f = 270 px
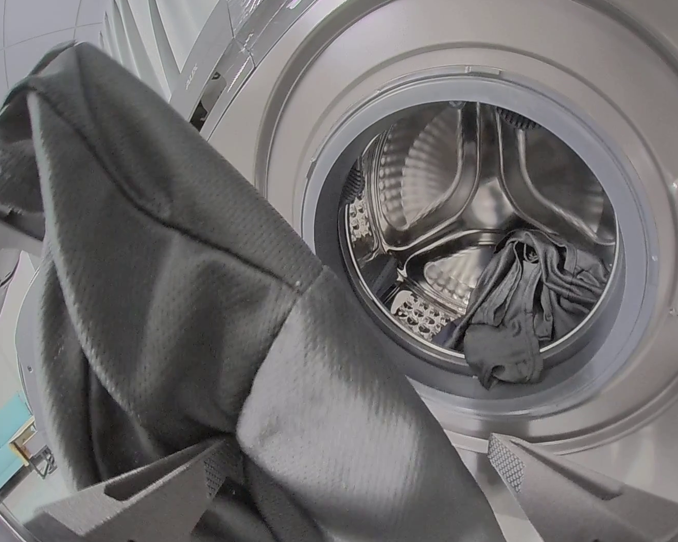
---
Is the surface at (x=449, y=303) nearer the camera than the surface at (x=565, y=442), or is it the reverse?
The surface at (x=565, y=442).
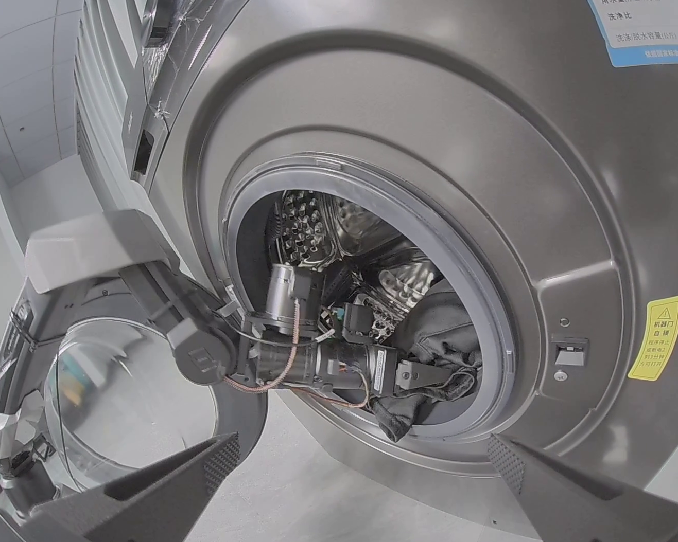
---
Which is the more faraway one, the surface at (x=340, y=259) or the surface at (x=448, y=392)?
The surface at (x=340, y=259).
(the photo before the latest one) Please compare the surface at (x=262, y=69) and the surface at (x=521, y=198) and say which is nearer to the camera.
The surface at (x=262, y=69).
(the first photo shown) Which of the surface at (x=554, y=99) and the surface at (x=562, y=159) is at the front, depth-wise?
The surface at (x=554, y=99).
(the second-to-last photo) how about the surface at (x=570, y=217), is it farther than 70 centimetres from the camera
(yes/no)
No.
